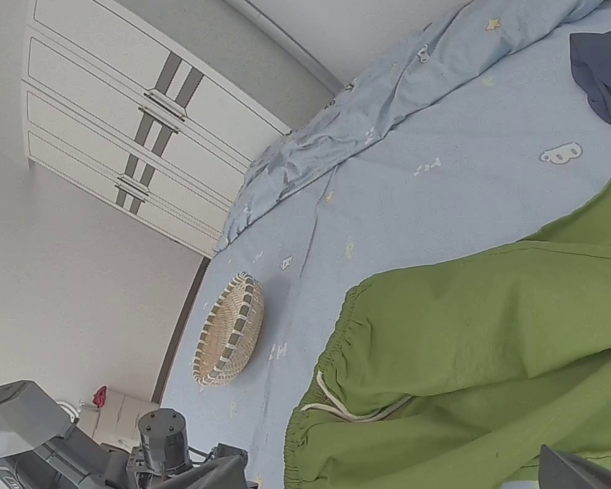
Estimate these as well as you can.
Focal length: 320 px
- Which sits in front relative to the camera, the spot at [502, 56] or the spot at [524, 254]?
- the spot at [524, 254]
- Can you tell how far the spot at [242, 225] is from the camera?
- 128.3 cm
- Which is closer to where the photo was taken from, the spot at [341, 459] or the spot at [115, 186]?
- the spot at [341, 459]
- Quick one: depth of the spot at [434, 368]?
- 24.7 cm
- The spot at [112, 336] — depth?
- 305.4 cm
